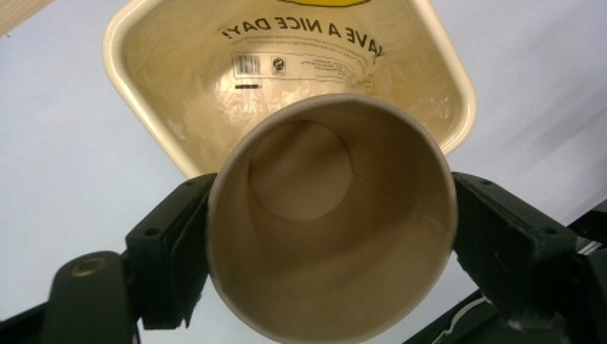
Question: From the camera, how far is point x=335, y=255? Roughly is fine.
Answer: Somewhere near 0.12 m.

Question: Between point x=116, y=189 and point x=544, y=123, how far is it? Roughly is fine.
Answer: It's about 0.46 m.

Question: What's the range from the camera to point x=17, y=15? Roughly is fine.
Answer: Looks like 0.26 m.

